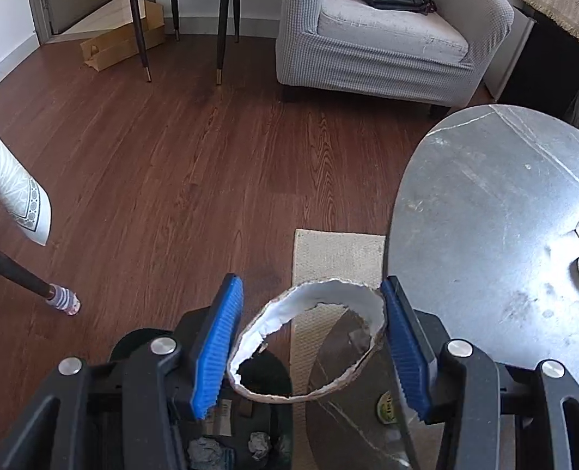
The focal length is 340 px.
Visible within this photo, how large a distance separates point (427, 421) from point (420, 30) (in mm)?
1021

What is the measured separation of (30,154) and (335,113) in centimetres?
109.4

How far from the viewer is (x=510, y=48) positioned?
1097mm

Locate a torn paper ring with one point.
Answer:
[308,341]

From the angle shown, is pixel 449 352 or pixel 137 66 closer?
pixel 449 352

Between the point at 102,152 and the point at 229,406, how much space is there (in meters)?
0.810

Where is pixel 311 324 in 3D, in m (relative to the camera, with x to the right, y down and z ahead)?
(0.044, 0.185, 0.675)

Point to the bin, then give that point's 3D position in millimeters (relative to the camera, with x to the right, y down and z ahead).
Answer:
(204, 452), at (-150, 379, 475)

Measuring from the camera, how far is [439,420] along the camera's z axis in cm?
6.8

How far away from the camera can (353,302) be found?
12.6cm

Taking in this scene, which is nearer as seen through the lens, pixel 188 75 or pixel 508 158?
pixel 508 158

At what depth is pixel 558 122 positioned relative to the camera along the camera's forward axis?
0.292 meters

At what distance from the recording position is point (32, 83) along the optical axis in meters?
1.124

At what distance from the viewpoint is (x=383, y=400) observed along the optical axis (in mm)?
436

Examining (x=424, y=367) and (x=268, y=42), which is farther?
(x=268, y=42)

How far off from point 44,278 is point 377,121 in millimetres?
1129

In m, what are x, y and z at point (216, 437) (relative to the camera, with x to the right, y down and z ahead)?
(-0.137, 0.374, 0.526)

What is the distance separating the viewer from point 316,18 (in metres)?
0.777

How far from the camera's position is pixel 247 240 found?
0.782 metres
